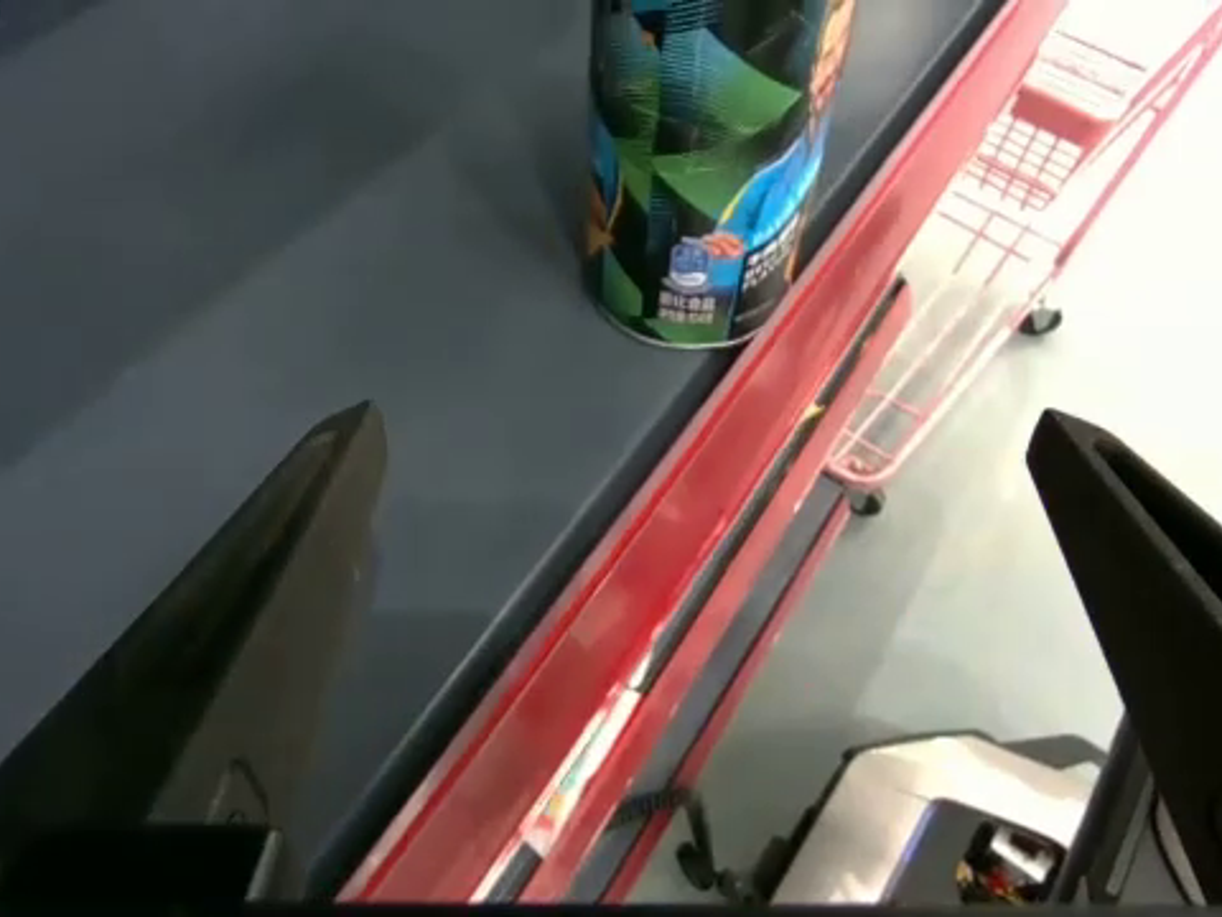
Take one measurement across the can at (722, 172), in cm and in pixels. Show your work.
Real size: about 6.0 cm
Edges: (590, 169), (814, 175)
Size in pixels = sqrt((814 - 590)^2 + (175 - 169)^2) = 224 px
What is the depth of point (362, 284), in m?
0.272
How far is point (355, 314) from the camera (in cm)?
26.6
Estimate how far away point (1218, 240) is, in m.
1.635
